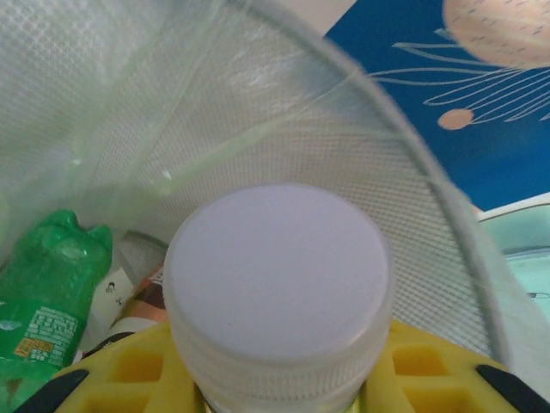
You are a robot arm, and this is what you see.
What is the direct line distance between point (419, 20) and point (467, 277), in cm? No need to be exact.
24 centimeters
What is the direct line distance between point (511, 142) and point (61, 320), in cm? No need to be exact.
49 centimeters
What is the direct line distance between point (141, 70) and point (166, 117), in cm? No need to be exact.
3 centimeters
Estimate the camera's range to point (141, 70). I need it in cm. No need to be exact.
13 centimeters
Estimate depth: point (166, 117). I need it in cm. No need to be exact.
16 centimeters
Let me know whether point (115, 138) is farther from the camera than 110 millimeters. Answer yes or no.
Yes
